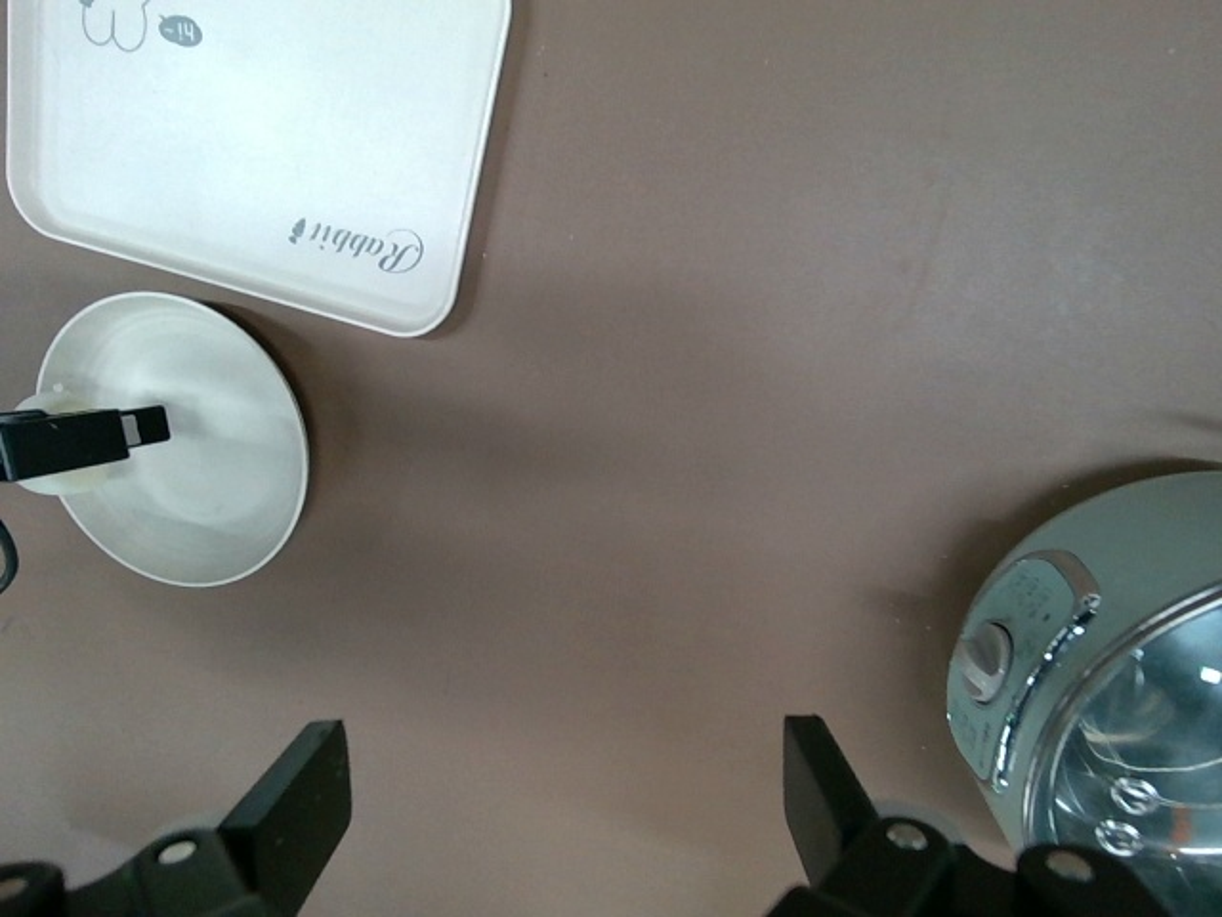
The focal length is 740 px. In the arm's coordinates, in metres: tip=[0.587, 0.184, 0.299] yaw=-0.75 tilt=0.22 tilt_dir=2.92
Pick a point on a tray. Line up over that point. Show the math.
Tray: pixel (281, 151)
Spot straight below the gripper: (686, 449)
Error right in the picture ≈ -0.247 m
Error up in the picture ≈ 0.180 m
Picture right, in the arm's axes = (cos(yaw), sin(yaw)) = (cos(-0.75), sin(-0.75)) = (0.732, -0.682)
Picture up, in the arm's axes = (-sin(yaw), cos(yaw)) = (0.682, 0.732)
Move = error right × picture right + error up × picture up = -0.247 × (0.732, -0.682) + 0.180 × (0.682, 0.732) = (-0.058, 0.300) m
Target = tip + move = (0.587, 0.184) + (-0.058, 0.300) = (0.529, 0.484) m
Length of the move = √((-0.058)² + 0.300²) = 0.306 m
Lined up before moving (within 0.02 m)? 0.306 ≥ 0.02, so no
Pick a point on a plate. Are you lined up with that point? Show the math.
Plate: pixel (201, 507)
Spot straight below the gripper: (686, 449)
Error right in the picture ≈ -0.338 m
Error up in the picture ≈ -0.050 m
Picture right, in the arm's axes = (cos(yaw), sin(yaw)) = (cos(-0.75), sin(-0.75)) = (0.732, -0.682)
Picture up, in the arm's axes = (-sin(yaw), cos(yaw)) = (0.682, 0.732)
Move = error right × picture right + error up × picture up = -0.338 × (0.732, -0.682) + (-0.050) × (0.682, 0.732) = (-0.282, 0.194) m
Target = tip + move = (0.587, 0.184) + (-0.282, 0.194) = (0.305, 0.378) m
Length of the move = √((-0.282)² + 0.194²) = 0.342 m
Lined up (within 0.02 m)? 0.342 ≥ 0.02, so no
